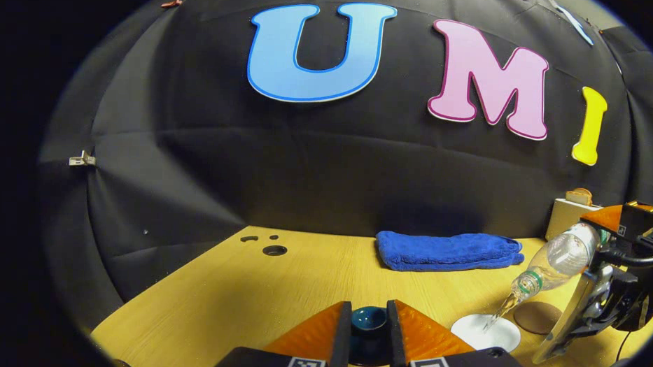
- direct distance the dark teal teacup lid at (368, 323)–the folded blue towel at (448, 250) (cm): 42
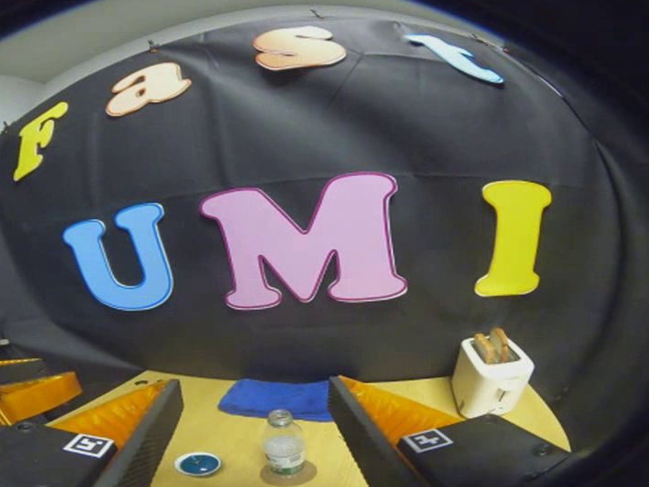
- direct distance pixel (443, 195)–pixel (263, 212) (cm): 39
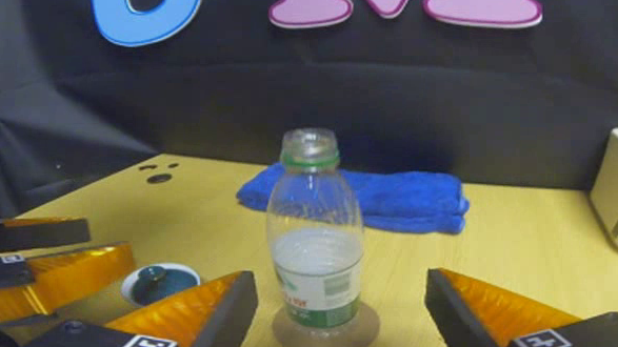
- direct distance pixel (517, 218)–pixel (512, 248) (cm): 9
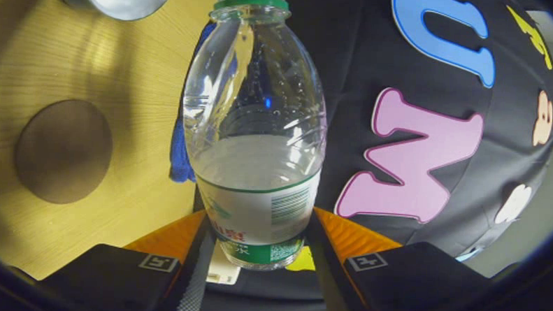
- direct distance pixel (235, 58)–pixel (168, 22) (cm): 24
